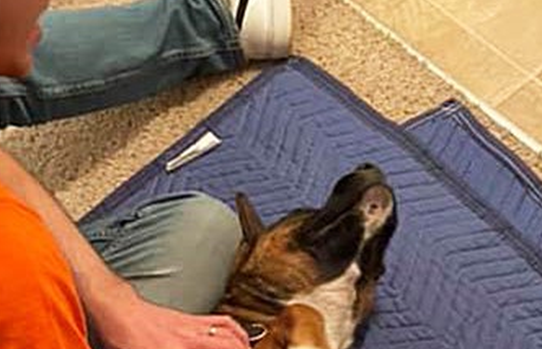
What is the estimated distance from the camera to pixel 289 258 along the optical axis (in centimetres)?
172

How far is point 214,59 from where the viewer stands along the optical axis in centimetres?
211

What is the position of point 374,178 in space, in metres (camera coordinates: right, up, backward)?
(0.12, 0.00, -1.74)

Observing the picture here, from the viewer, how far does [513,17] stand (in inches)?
85.2

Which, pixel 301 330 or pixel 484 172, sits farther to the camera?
pixel 484 172

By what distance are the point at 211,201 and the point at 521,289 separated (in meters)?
0.40

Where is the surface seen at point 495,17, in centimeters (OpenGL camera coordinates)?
(32, 22, -217)

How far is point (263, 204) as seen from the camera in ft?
6.43

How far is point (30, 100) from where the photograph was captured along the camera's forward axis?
1.94m

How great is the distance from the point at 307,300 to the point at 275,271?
50mm

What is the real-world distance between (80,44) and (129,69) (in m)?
0.08

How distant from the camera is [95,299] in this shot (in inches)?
60.8

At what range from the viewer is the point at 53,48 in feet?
6.39

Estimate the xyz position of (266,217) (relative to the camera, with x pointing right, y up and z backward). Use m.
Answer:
(-0.01, -0.06, -1.94)

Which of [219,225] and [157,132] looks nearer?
[219,225]

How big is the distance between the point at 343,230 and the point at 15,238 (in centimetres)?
74

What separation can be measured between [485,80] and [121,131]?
1.67ft

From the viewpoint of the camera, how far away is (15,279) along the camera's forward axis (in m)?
1.02

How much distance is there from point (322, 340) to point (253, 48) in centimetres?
58

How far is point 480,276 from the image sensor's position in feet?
6.16

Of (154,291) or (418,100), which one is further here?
(418,100)
